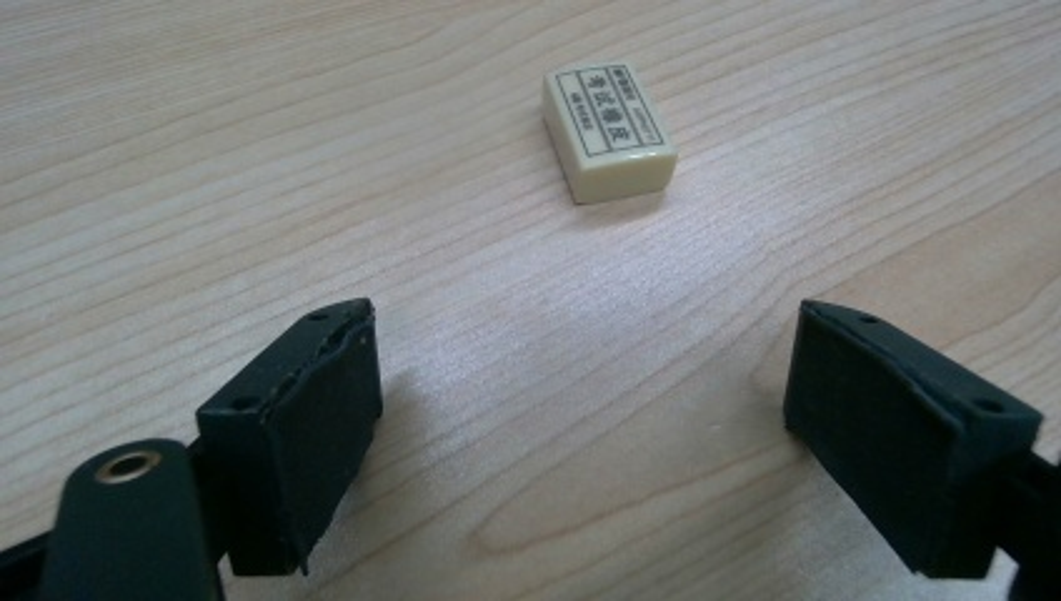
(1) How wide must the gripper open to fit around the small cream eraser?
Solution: 2.4 centimeters
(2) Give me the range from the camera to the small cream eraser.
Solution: 11.8 centimeters
